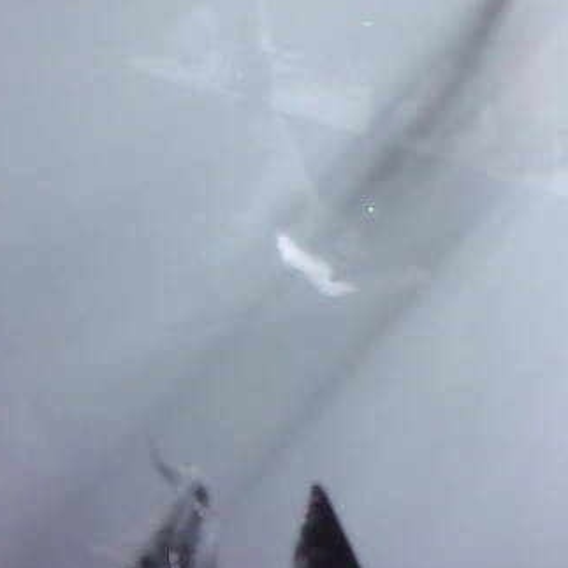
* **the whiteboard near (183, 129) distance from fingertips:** 37.0 cm.
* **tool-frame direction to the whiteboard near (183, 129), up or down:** Down.
